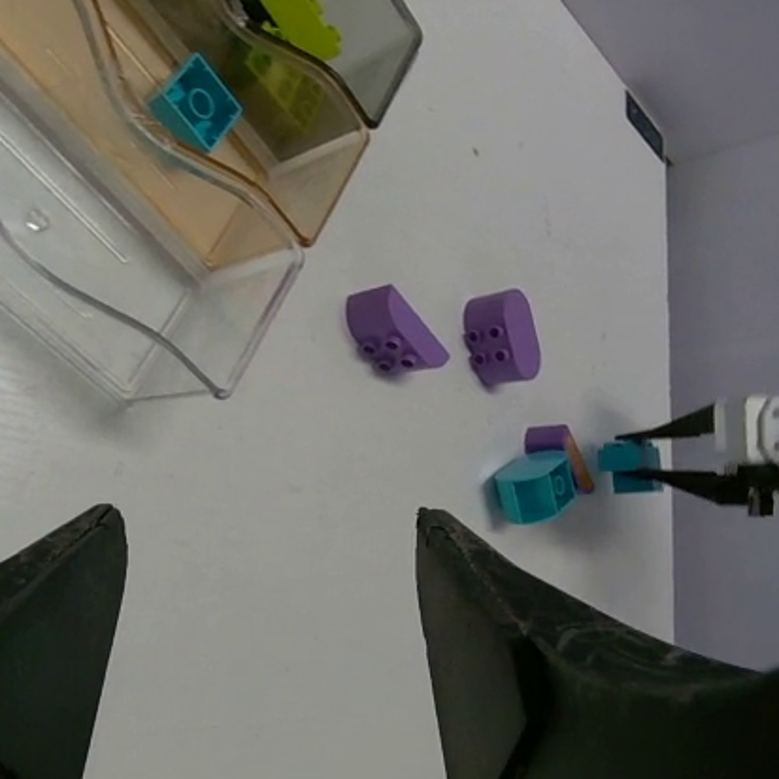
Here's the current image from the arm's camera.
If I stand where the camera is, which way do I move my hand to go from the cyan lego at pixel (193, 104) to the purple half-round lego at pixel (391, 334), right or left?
right
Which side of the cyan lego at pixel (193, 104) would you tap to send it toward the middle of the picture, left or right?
left
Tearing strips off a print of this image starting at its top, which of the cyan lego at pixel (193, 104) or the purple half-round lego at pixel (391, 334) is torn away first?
the cyan lego
